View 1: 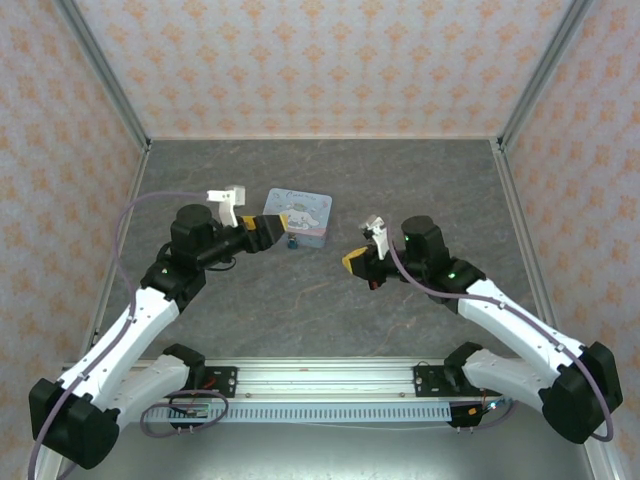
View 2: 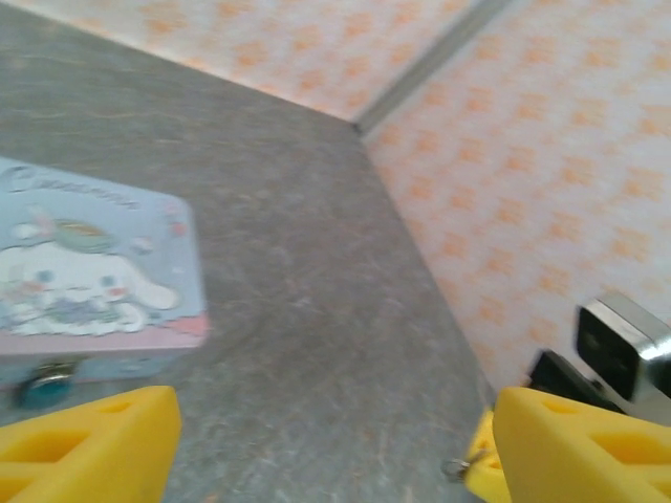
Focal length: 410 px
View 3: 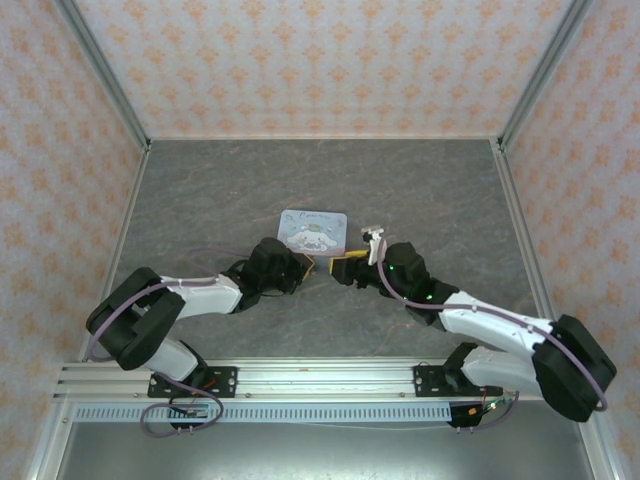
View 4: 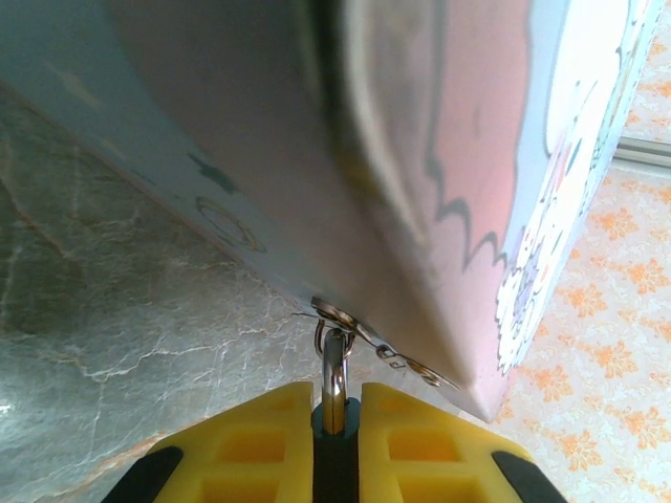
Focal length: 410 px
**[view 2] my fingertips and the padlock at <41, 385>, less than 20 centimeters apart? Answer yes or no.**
no

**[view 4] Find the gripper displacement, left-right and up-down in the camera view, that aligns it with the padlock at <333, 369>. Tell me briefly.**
Approximately 0.0 centimeters left and 1.5 centimeters up.

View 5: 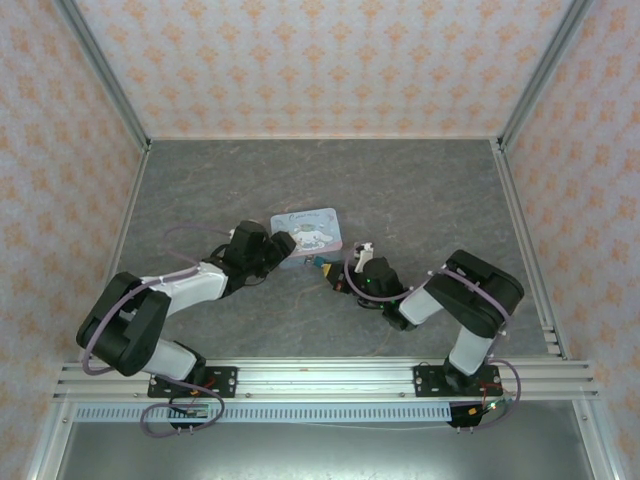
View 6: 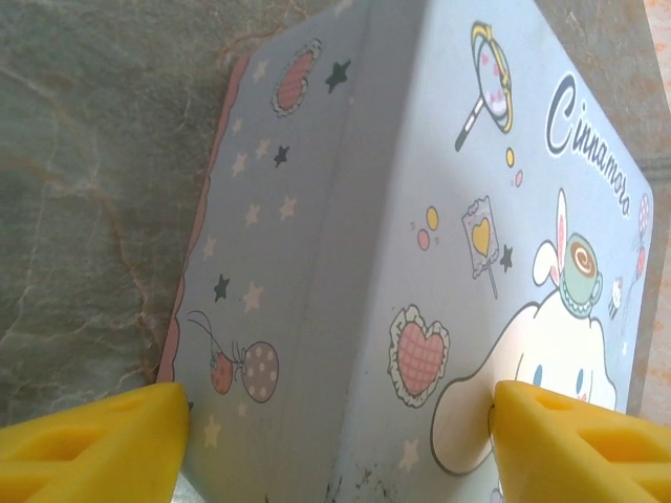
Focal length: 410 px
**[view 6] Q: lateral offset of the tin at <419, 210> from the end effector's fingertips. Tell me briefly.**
1.4 centimeters right.

